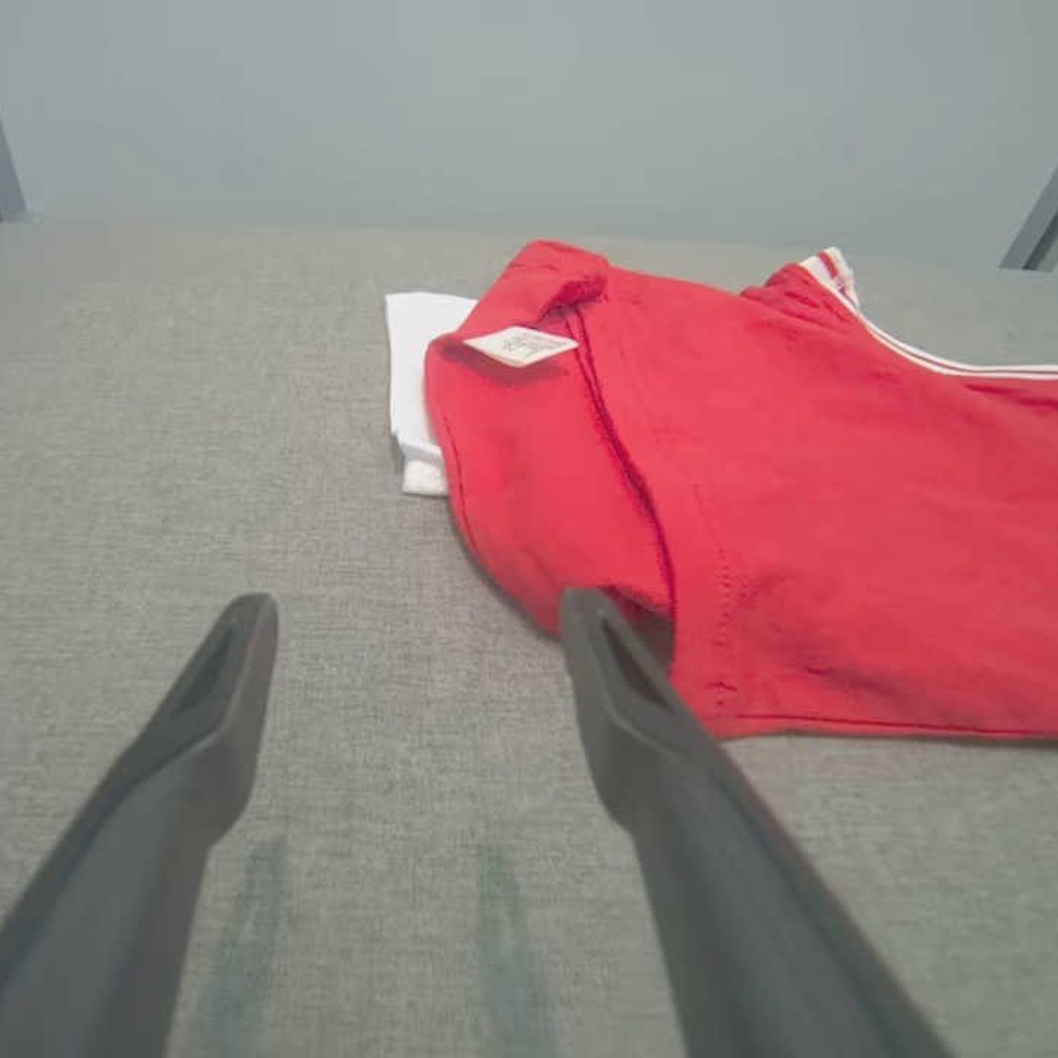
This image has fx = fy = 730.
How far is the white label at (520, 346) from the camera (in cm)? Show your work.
True span ~ 3.6 cm
Edges: (470, 346), (575, 346)
Apparent span = 575 - 470 = 105 px
Depth = focal length * true span / apparent span = 730 * 3.6 / 105 = 25.0 cm
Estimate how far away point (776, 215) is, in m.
0.689
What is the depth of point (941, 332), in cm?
31.8
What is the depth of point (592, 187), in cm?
67.1
